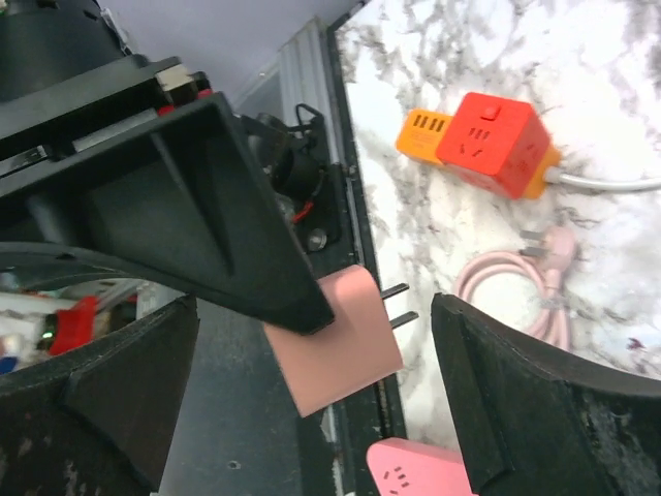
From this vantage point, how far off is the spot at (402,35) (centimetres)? It's 51.5 centimetres away.
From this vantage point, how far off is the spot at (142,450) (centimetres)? It's 10.5 centimetres away.
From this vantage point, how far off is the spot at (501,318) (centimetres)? It's 36.2 centimetres away.
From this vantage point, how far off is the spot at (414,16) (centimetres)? It's 50.8 centimetres away.
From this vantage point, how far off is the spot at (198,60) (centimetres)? It's 69.7 centimetres away.
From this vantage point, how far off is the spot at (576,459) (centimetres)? It's 6.4 centimetres away.
